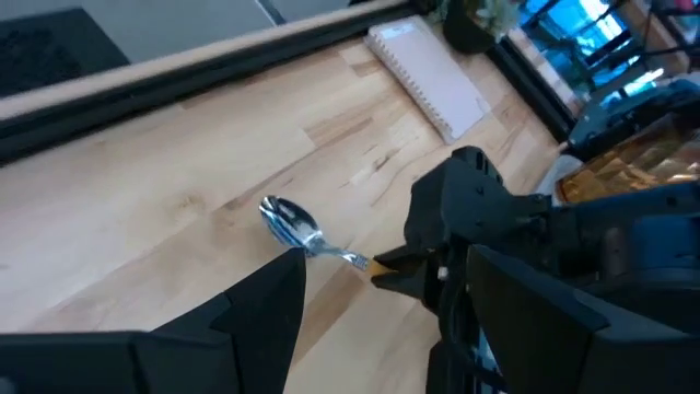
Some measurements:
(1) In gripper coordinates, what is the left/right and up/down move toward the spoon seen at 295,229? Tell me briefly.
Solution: Shift 5.8 cm left and 6.5 cm down.
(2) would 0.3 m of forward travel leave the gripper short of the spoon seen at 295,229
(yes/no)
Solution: no
